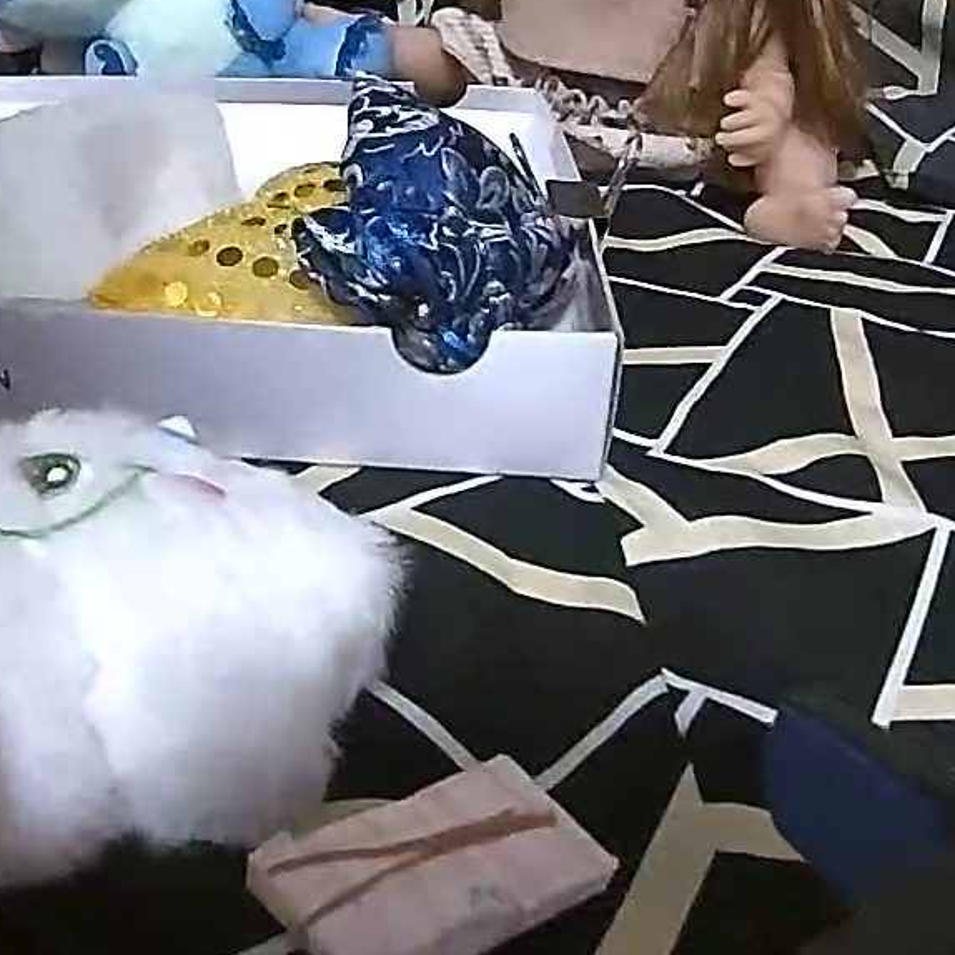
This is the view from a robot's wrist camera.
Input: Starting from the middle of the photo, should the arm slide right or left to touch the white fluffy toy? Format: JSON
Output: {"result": "left"}
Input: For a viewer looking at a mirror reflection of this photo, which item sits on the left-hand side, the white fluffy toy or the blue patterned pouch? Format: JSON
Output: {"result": "the blue patterned pouch"}
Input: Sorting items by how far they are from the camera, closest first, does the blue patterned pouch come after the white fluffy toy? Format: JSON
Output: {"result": "yes"}
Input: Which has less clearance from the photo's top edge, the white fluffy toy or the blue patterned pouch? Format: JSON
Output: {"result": "the blue patterned pouch"}
